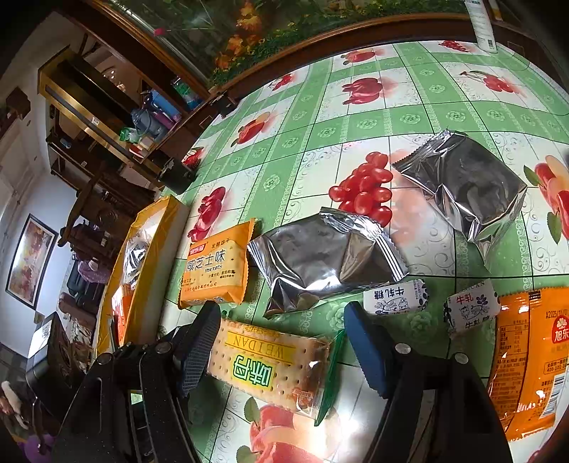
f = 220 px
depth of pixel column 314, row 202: 19 centimetres
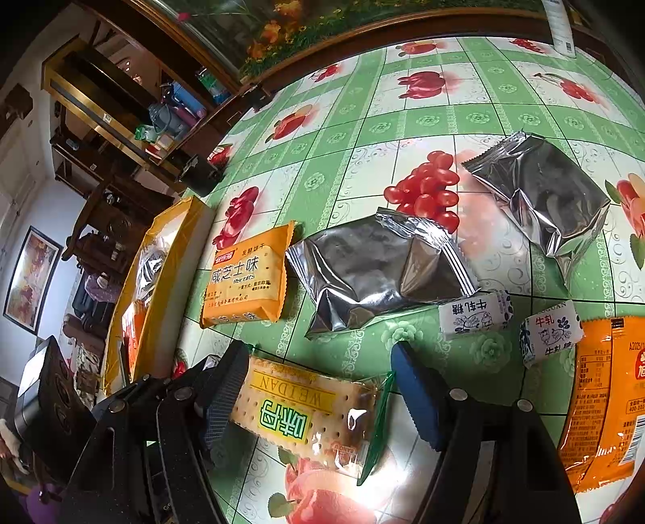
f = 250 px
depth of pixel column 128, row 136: 135 centimetres
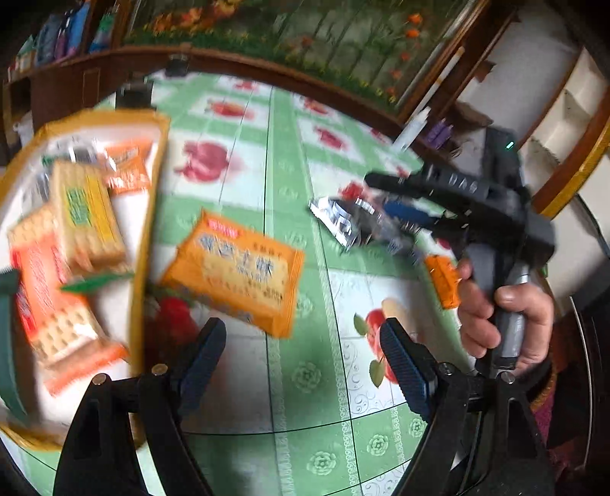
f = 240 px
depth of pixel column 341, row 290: 21 centimetres
